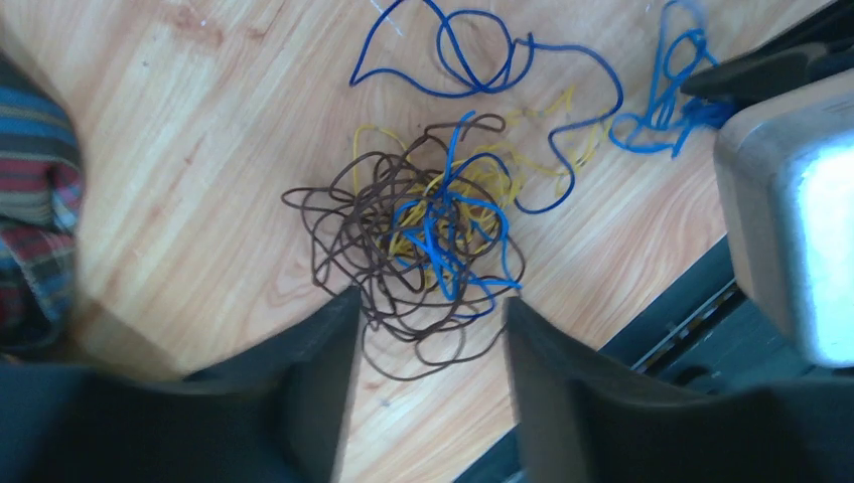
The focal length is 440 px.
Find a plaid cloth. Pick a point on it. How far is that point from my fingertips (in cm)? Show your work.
Where the fingertips would meet: at (432, 300), depth ~ 14.9 cm
Plaid cloth: at (39, 153), depth ~ 21.1 cm
Ahead = object depth - fingertip depth = 21.1 - 14.9 = 6.2 cm
Right of the fingertips ~ -19.3 cm
Down from the fingertips ~ -6.4 cm
Total distance = sqrt(ahead**2 + right**2 + down**2) = sqrt(6.2**2 + (-19.3)**2 + (-6.4)**2) = 21.3 cm
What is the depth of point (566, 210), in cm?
23.7
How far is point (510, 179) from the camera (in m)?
0.233
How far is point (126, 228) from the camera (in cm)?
24.7
